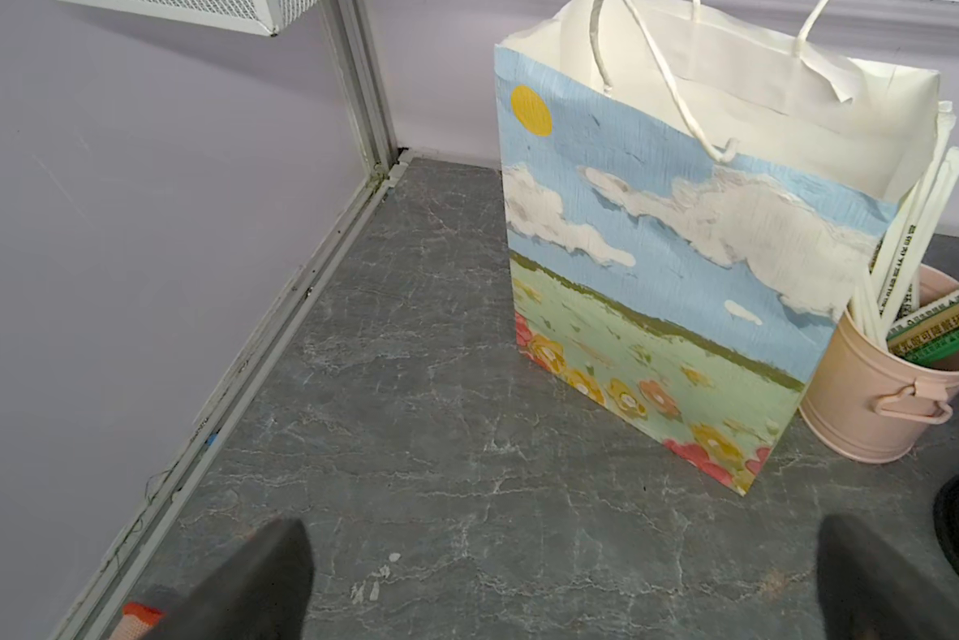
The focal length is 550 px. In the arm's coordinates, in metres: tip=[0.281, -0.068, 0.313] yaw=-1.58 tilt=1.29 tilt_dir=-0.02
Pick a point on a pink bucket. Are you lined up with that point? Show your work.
Pink bucket: at (875, 399)
Where the gripper would land if it went straight down: below the picture
Gap right in the picture: about 0.226 m
Gap up in the picture: about 0.168 m
Picture right, in the arm's axes = (cos(yaw), sin(yaw)) = (cos(-1.58), sin(-1.58)) = (-0.009, -1.000)
Picture up, in the arm's axes = (-sin(yaw), cos(yaw)) = (1.000, -0.009)
Move = gap right * picture right + gap up * picture up = 0.226 * (-0.009, -1.000) + 0.168 * (1.000, -0.009) = (0.166, -0.228) m
New position = tip + move = (0.281, -0.068) + (0.166, -0.228) = (0.447, -0.296) m
Distance to move = sqrt(0.166^2 + (-0.228)^2) = 0.282 m
Lined up (within 0.02 m)? 0.282 >= 0.02, so no
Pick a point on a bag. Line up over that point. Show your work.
Bag: at (690, 253)
Where the gripper would land if it went straight down: below the picture
Gap right in the picture: about 0.079 m
Gap up in the picture: about 0.175 m
Picture right, in the arm's axes = (cos(yaw), sin(yaw)) = (cos(-1.58), sin(-1.58)) = (-0.009, -1.000)
Picture up, in the arm's axes = (-sin(yaw), cos(yaw)) = (1.000, -0.009)
Move = gap right * picture right + gap up * picture up = 0.079 * (-0.009, -1.000) + 0.175 * (1.000, -0.009) = (0.174, -0.081) m
New position = tip + move = (0.281, -0.068) + (0.174, -0.081) = (0.455, -0.149) m
Distance to move = sqrt(0.174^2 + (-0.081)^2) = 0.192 m
Lined up before moving (within 0.02 m)? 0.192 >= 0.02, so no
